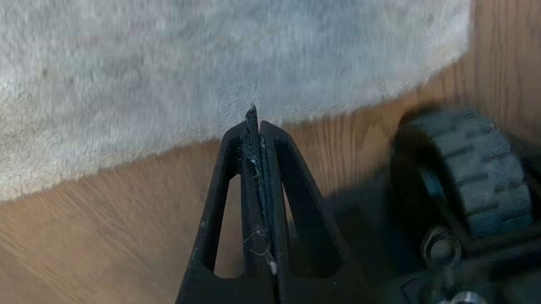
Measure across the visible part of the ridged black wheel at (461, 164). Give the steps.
Real span ≈ 12.8 cm
Edge pixels: (400, 126), (531, 209)
Span in the image = √((531 − 400)² + (209 − 126)²) = 155 px
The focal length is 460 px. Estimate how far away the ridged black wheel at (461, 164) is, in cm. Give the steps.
Depth = focal length × real span / span in the image = 460 × 12.8 / 155 = 38.0 cm
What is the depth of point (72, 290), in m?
0.56
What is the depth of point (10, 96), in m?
0.36
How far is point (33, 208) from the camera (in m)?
0.46
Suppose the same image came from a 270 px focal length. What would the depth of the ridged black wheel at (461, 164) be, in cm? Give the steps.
Depth = focal length × real span / span in the image = 270 × 12.8 / 155 = 22.3 cm
